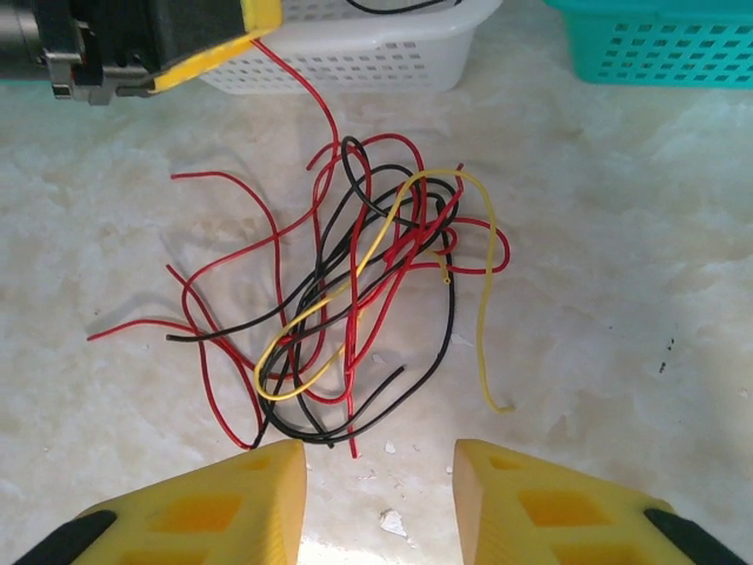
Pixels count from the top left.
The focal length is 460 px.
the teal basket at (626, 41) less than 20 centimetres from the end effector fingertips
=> Nope.
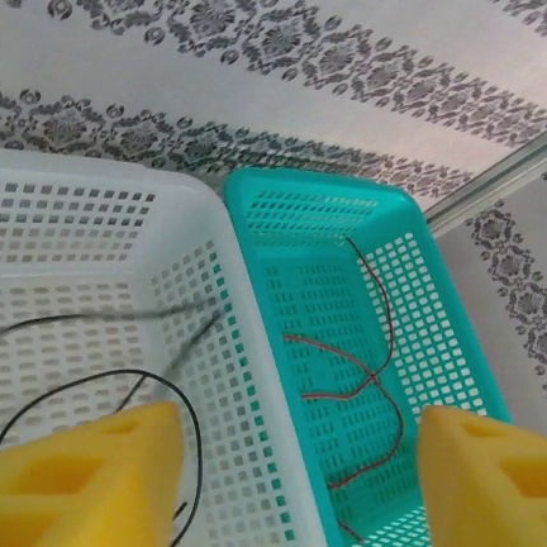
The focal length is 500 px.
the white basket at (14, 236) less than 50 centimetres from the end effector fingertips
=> Yep.
